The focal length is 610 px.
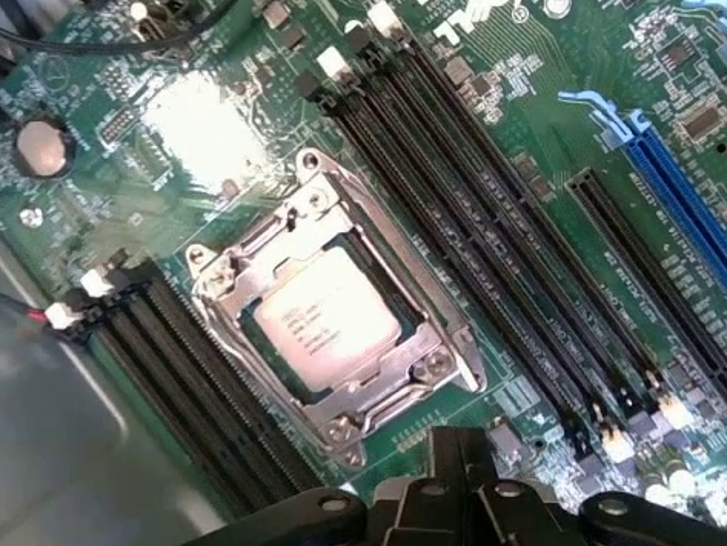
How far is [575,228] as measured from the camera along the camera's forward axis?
0.628ft

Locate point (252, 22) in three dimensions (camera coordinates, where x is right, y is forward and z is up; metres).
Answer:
(-0.037, 0.206, 0.084)

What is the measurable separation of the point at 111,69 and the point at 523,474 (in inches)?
8.10

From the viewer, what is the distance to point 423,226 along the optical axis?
19.9 centimetres

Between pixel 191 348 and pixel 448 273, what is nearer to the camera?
pixel 448 273

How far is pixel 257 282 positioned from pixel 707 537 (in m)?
0.161

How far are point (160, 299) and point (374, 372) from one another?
0.085 metres

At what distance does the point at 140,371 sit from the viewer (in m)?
0.238

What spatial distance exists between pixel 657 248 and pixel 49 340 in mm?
221

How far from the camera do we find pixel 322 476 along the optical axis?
0.761 feet

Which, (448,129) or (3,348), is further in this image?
(3,348)

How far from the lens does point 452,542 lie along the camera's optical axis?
0.087m

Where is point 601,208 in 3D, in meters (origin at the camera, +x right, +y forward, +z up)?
(0.074, 0.183, 0.020)

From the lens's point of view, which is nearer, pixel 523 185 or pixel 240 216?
pixel 523 185

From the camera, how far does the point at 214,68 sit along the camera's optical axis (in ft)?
0.699

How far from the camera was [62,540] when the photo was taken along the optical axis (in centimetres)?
19.5

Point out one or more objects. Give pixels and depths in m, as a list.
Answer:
- metal-framed socket (334, 316): 0.210 m

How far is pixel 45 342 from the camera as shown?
0.236m
